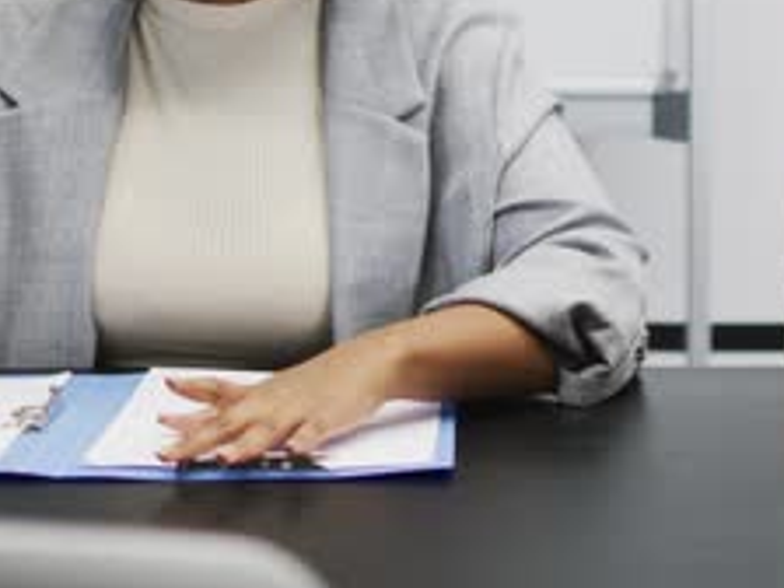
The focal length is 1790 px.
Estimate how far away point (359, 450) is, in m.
1.101
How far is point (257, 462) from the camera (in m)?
1.046
